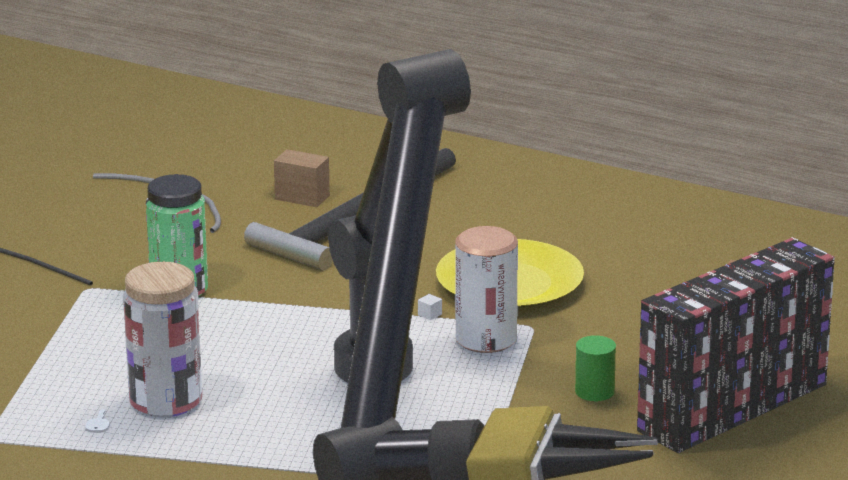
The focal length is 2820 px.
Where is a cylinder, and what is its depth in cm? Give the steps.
Pixel: (595, 368)
Endpoints: (594, 400), (596, 335)
Size in the image = √((596 − 594)² + (400 − 335)²) = 65 px
Actual size ≈ 6.7 cm
Distance from the camera = focal length × actual size / size in the image = 2820 × 6.7 / 65 = 290.7 cm
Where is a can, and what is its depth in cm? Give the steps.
Pixel: (486, 289)
Endpoints: (486, 226), (486, 352)
Size in the image = 352 − 226 = 126 px
Actual size ≈ 13.4 cm
Distance from the camera = focal length × actual size / size in the image = 2820 × 13.4 / 126 = 299.9 cm
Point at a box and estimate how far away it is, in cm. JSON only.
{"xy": [734, 343], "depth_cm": 280.4}
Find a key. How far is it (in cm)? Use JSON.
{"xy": [97, 424], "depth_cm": 285.4}
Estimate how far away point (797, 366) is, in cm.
288.5
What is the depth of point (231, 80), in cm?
591.1
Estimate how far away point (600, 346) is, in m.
2.892
